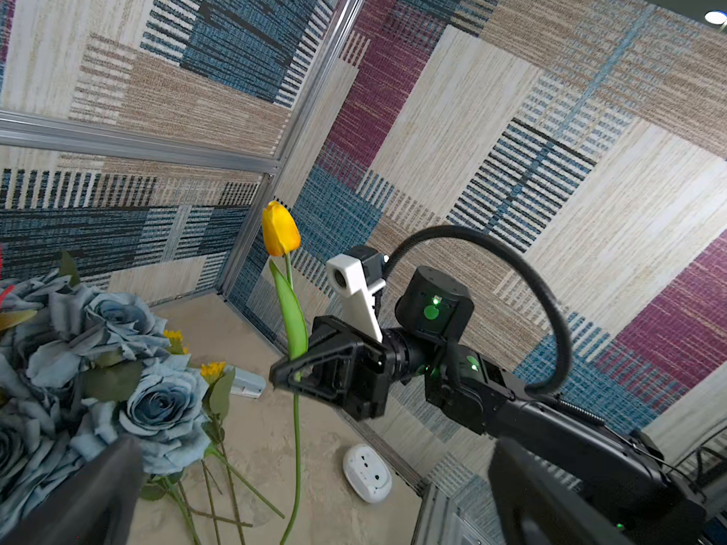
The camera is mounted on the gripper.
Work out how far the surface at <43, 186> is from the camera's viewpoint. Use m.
0.452 meters.
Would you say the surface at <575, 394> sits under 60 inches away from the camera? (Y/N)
Y
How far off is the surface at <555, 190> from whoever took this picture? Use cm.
68.2 centimeters.
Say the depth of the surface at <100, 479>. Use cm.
That's 7.4 centimeters.
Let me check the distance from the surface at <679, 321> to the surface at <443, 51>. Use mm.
They're about 618 millimeters apart.
